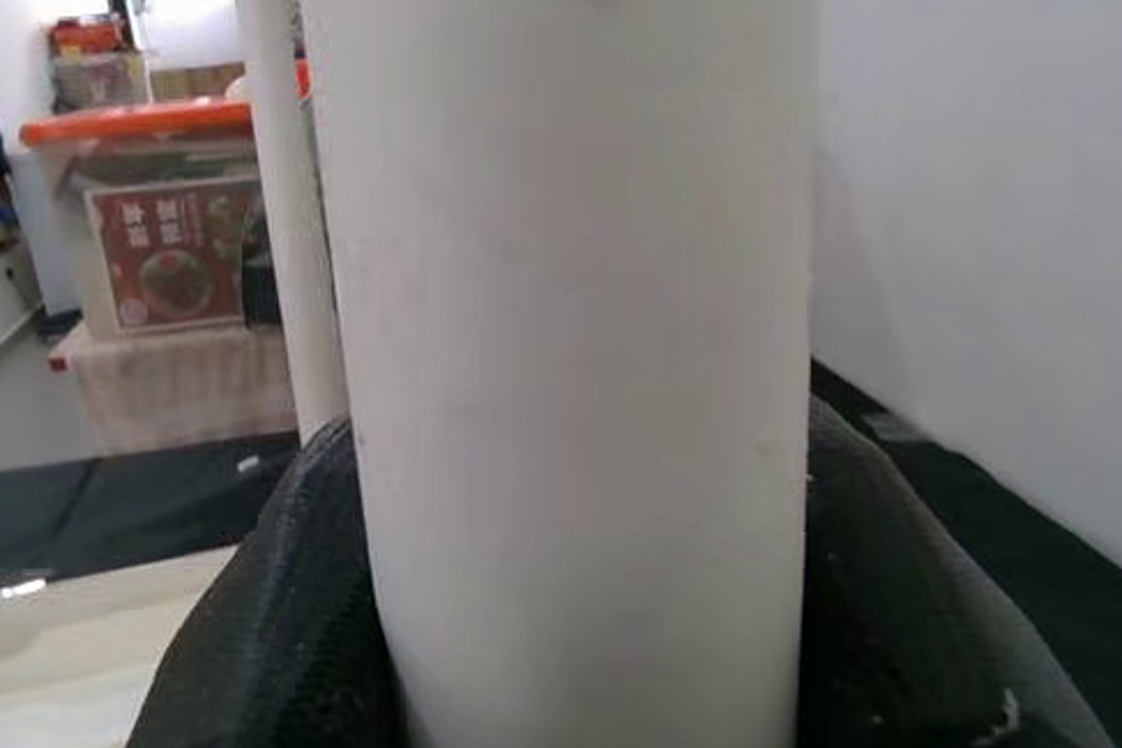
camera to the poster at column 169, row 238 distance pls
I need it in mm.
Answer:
I'd estimate 1206 mm.
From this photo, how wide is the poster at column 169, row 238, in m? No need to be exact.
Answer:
Looks like 0.18 m.
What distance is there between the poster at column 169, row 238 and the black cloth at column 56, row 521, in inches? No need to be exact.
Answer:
20 in or so.
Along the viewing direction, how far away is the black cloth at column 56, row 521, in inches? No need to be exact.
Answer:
31 in from the camera.
